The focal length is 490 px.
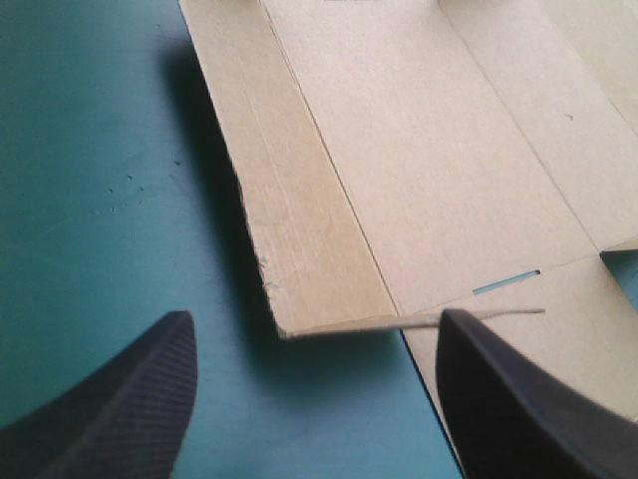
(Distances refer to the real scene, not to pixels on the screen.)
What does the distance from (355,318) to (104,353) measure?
12.4 cm

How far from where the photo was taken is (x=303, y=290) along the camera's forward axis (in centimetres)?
24.3

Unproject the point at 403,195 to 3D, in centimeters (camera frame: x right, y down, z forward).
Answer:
(5.9, -1.3, 32.8)

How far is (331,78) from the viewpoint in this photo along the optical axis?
14.23 inches

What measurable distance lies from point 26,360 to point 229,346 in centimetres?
9.3

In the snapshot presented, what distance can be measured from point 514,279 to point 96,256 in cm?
25.1

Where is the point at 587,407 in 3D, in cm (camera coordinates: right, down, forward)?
(4.2, 2.9, 7.6)

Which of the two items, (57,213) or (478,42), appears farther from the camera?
(478,42)

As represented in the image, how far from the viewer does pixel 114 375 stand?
8.6 cm

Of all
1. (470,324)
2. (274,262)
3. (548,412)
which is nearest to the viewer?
(548,412)

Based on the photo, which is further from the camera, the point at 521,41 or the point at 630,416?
the point at 521,41

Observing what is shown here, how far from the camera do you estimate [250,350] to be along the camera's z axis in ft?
0.85

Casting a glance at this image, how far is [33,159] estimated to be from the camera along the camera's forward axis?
0.28 meters

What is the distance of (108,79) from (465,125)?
0.25m

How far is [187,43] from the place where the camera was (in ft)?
1.15

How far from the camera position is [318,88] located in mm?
353

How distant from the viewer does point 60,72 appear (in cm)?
31.0

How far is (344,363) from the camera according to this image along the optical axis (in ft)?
0.88

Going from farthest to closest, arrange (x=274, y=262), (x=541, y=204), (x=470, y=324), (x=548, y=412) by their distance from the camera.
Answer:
(x=541, y=204) → (x=274, y=262) → (x=470, y=324) → (x=548, y=412)

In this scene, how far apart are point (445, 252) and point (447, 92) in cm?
14.2

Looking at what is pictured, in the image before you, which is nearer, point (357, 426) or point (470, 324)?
point (470, 324)

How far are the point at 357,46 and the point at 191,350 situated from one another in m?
0.32

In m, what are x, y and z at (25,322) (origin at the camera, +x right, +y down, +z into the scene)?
(-0.138, 0.051, 0.237)
